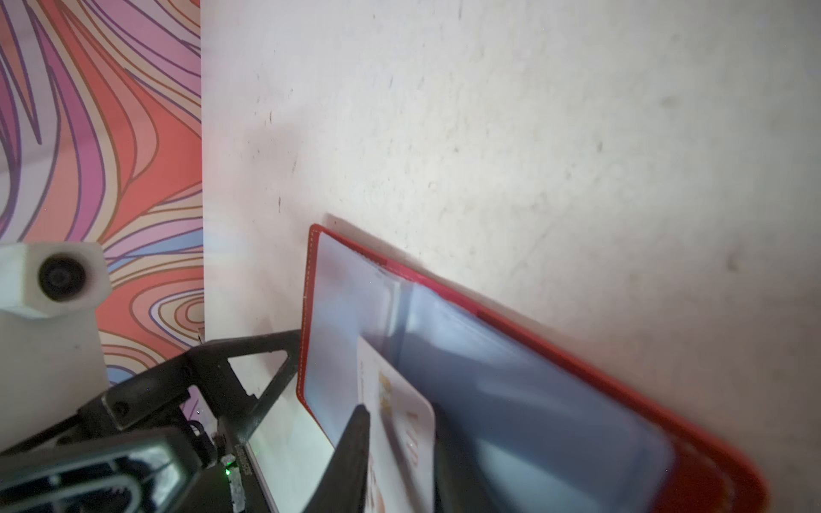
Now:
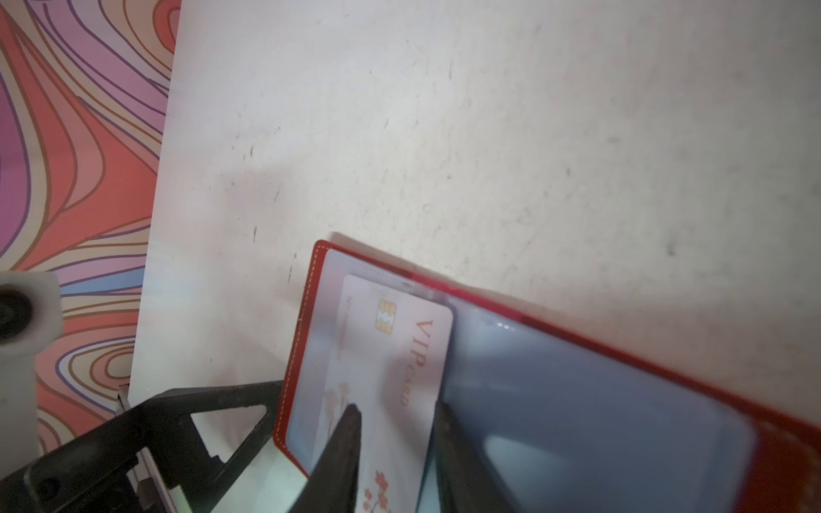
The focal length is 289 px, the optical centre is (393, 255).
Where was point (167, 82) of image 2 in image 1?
[198, 41]
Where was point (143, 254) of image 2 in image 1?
[200, 217]
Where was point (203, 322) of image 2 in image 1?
[248, 284]
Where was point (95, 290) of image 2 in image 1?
[168, 250]
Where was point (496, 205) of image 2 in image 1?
[508, 187]
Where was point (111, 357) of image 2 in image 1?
[189, 305]
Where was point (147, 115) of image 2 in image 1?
[185, 79]
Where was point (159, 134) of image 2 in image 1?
[198, 97]
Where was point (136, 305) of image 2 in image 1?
[201, 262]
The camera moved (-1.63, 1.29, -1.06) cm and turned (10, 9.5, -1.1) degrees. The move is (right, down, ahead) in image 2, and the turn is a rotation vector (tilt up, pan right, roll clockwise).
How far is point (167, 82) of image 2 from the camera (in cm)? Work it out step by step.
In image 1: (198, 41)
Lens distortion: small, but non-square pixels can throw off triangulation
Depth by eye ≈ 46.2 cm
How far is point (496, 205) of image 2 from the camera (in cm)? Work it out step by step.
In image 1: (508, 187)
Lens distortion: small
With the camera's turn undone = (508, 187) rotated by (-10, -9.5, 1.1) degrees = (454, 242)
Parallax in x = 454 − 496 = -42 px
Pixels from centre = 454 − 393 = 61 px
Depth = (focal length × move right − pixels from centre × move ahead) ÷ parallax = (289 × (-1.63) − 61 × (-1.06)) ÷ (-42) = (-471.07 − (-64.66)) ÷ (-42) = -406.41 ÷ (-42) = 9.7 cm
